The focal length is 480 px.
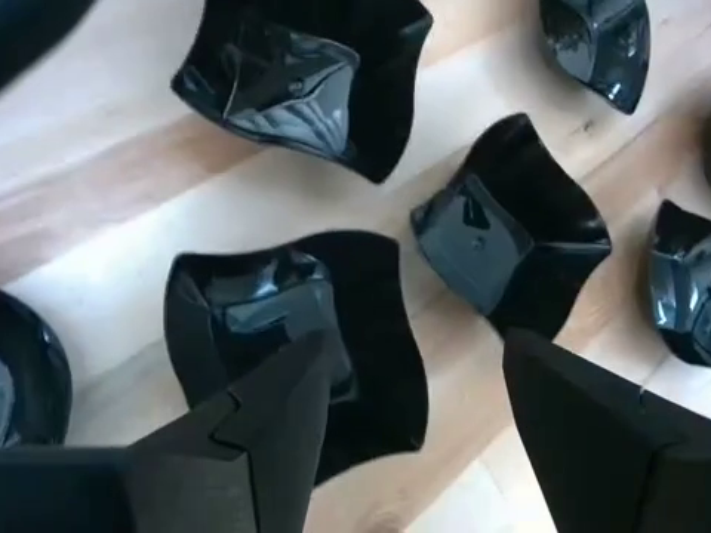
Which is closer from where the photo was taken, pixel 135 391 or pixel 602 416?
pixel 602 416

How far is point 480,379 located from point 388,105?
5.48 inches

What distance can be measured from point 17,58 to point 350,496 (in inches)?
8.49

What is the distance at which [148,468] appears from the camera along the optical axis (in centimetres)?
3.7

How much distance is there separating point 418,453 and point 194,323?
12.0 centimetres

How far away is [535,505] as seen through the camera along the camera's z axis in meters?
0.24

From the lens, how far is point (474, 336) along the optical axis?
24.0 centimetres

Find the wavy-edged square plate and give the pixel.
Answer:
[376, 344]

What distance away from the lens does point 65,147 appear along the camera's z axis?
7.15 inches

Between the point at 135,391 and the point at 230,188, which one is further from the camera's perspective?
the point at 230,188

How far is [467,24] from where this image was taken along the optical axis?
0.26 metres

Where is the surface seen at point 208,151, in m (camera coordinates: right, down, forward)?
(-0.061, -0.047, 0.201)

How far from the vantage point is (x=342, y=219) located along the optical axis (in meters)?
0.22

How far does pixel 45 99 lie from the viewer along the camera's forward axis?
18.1cm

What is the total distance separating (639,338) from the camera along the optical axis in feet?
0.93

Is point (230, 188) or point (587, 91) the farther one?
point (587, 91)

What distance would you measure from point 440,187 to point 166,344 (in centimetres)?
14.6

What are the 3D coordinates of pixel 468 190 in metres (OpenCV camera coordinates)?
(0.055, -0.037, 0.232)
